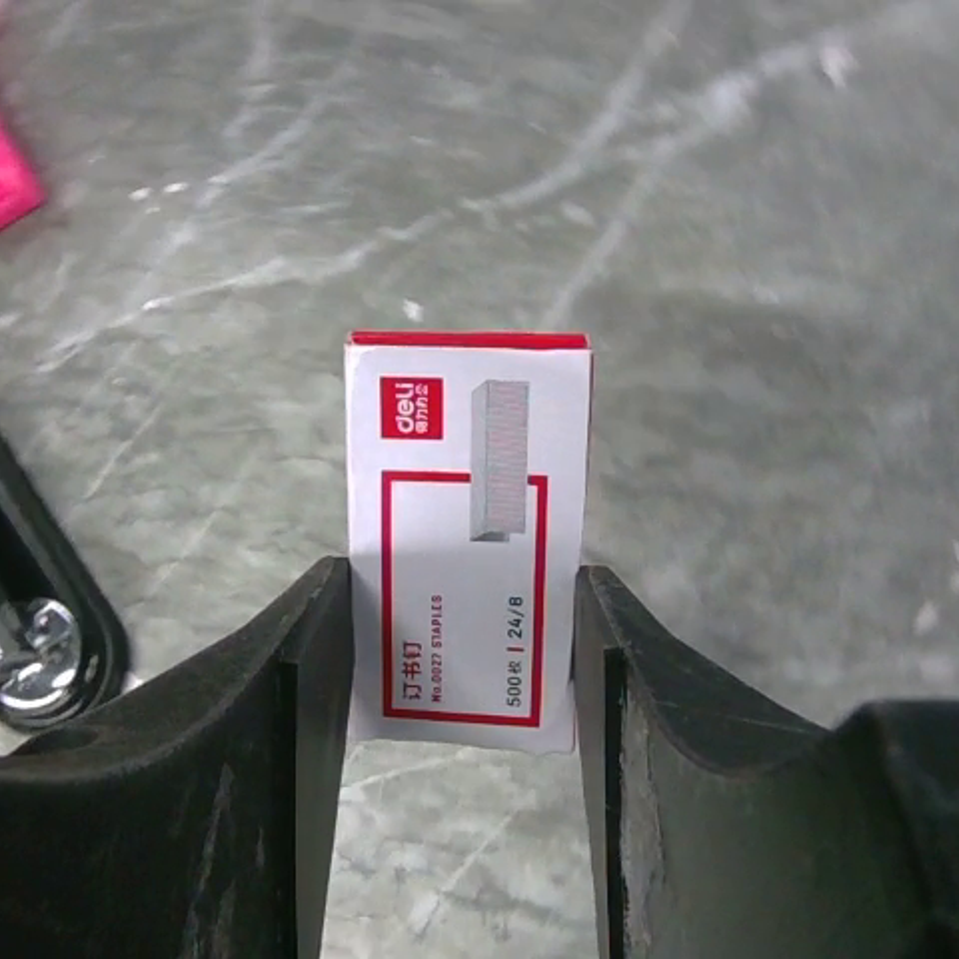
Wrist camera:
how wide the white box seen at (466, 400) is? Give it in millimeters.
Close to 37 mm.
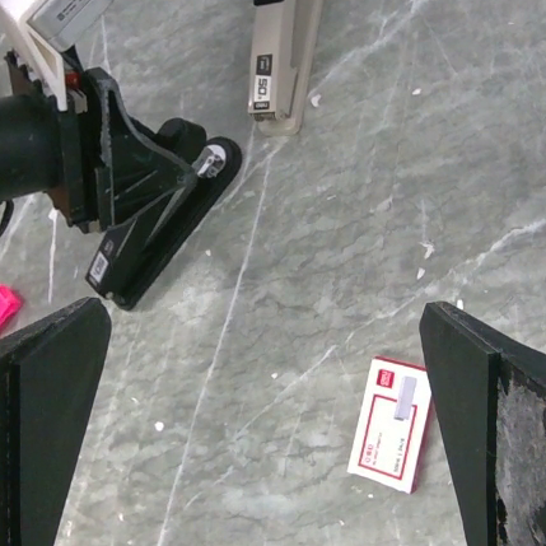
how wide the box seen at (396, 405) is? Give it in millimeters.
Close to 38 mm.
